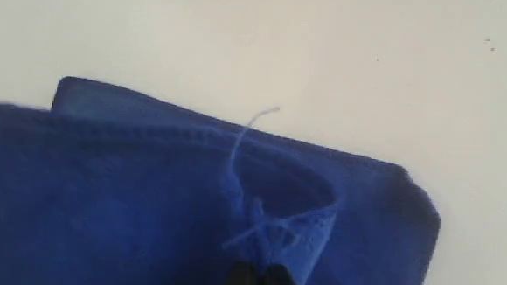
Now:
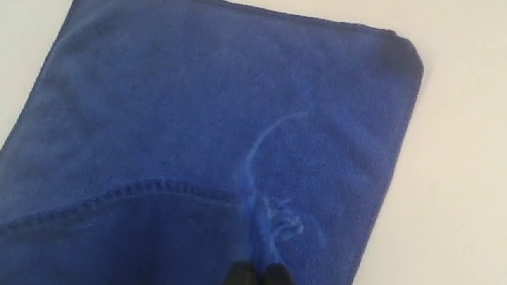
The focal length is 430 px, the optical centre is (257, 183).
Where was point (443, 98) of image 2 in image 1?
[466, 258]
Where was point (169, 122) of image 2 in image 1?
[146, 260]
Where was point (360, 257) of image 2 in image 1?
out of view
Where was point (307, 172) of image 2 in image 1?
out of view
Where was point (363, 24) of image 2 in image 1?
[368, 157]
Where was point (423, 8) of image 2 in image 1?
[441, 139]
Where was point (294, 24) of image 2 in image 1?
[288, 150]
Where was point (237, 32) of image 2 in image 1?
[225, 155]
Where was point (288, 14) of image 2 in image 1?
[283, 137]
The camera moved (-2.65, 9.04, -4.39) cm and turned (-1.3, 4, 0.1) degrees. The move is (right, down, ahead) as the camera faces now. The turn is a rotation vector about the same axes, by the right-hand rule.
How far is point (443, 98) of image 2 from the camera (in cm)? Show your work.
Match in image 1: (466, 258)
Lens distortion: small
Corrected for the turn = (466, 258) rotated by (1.3, -4, -0.1) degrees = (429, 246)
Shift in y = 246 - 98 = 148 px
Pixels from centre = 246 - 183 = 63 px
Depth = (focal length * move down - pixels from centre * move ahead) / shift = (430 * 9.04 - 63 * (-4.39)) / 148 = (3887.2 - (-276.57)) / 148 = 4163.77 / 148 = 28.1 cm
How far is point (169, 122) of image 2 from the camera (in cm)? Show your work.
Match in image 1: (146, 260)
Lens distortion: small
Corrected for the turn = (146, 260) rotated by (1.3, -4, -0.1) degrees = (114, 252)
Shift in y = 252 - 122 = 130 px
Pixels from centre = 252 - 183 = 69 px
Depth = (focal length * move down - pixels from centre * move ahead) / shift = (430 * 9.04 - 69 * (-4.39)) / 130 = (3887.2 - (-302.91)) / 130 = 4190.11 / 130 = 32.2 cm
